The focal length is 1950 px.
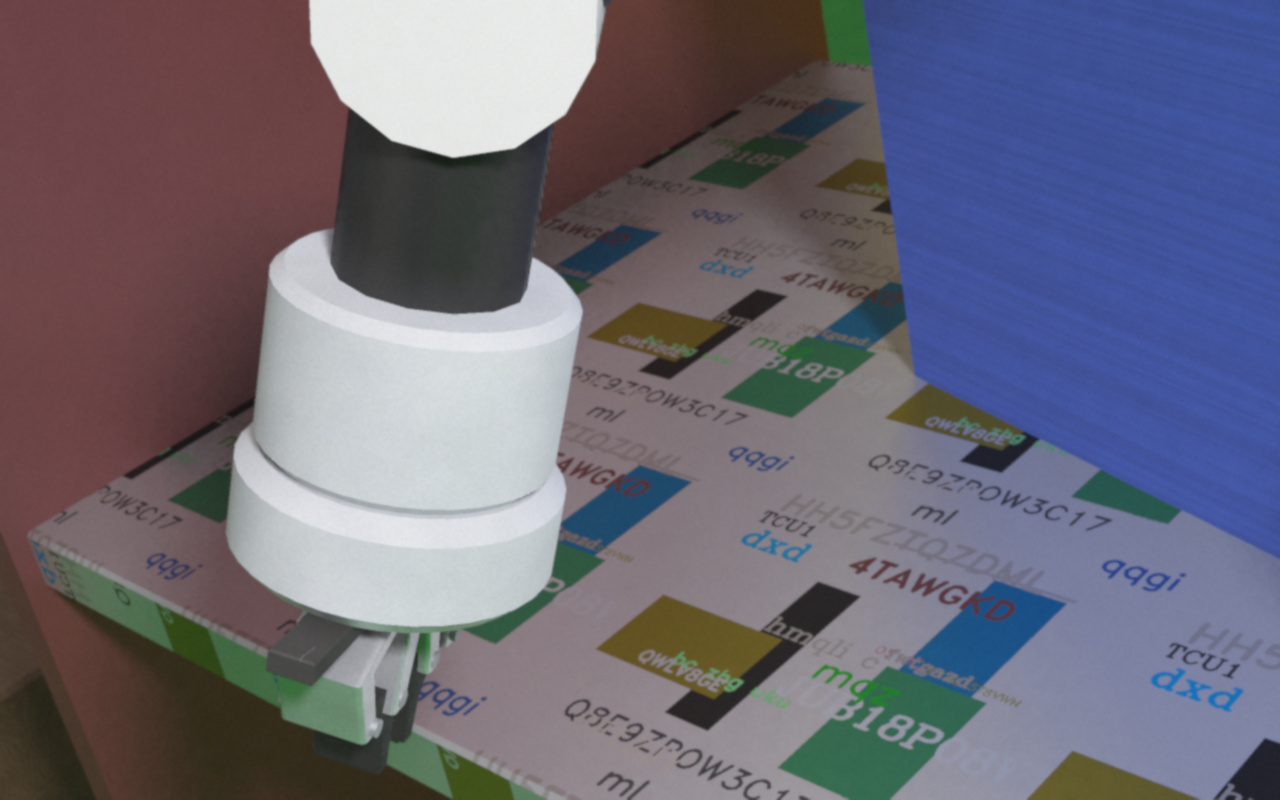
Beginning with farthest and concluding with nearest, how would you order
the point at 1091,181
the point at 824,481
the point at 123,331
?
the point at 123,331 → the point at 824,481 → the point at 1091,181

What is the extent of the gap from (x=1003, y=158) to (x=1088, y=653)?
188 mm

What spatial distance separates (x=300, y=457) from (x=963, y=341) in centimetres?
42.4

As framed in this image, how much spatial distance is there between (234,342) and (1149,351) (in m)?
0.442

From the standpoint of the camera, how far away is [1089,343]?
72.6 centimetres

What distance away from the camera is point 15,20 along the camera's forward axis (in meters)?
0.814

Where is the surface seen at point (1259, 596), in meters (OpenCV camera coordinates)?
(0.212, 0.067, 0.667)

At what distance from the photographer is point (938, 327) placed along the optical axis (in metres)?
0.810

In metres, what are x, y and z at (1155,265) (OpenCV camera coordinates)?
(0.179, -0.047, 0.675)

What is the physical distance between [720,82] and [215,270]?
359mm

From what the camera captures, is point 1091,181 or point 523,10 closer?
point 523,10

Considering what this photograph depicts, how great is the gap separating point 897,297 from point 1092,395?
18.4cm

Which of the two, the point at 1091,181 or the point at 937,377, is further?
the point at 937,377

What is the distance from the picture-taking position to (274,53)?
0.912m

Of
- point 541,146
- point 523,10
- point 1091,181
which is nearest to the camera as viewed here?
point 523,10

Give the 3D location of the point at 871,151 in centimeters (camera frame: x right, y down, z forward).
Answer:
(12.6, -13.6, 106.3)

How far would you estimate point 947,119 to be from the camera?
0.745 m

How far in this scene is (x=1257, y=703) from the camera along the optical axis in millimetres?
620

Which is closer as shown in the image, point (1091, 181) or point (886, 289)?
point (1091, 181)

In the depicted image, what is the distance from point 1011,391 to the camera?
0.783 meters

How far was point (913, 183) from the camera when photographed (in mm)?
782

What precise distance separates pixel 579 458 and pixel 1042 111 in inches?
10.03

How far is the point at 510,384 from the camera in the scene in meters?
0.425
